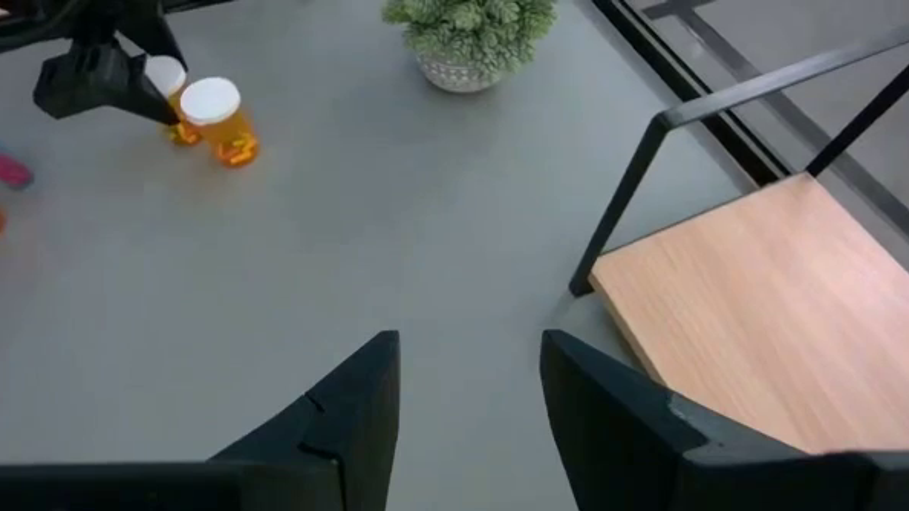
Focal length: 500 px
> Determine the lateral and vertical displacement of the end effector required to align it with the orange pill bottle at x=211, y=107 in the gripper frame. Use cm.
Left by 18.8cm; up by 4.0cm
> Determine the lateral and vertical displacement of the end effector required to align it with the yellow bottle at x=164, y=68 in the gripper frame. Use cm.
Left by 23.7cm; up by 7.1cm
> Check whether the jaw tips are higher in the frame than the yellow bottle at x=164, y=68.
No
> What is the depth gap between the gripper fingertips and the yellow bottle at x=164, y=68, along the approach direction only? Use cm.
34.8cm
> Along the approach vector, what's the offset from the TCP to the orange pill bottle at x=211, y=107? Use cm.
31.7cm
